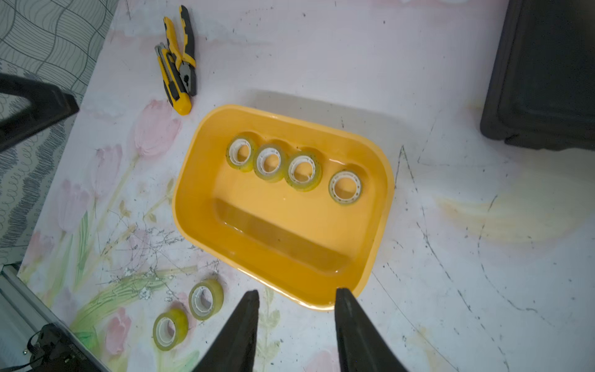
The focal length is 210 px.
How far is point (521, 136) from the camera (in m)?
0.202
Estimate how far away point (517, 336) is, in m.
0.199
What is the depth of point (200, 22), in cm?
39.8
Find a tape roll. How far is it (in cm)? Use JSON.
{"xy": [170, 327], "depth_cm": 31.2}
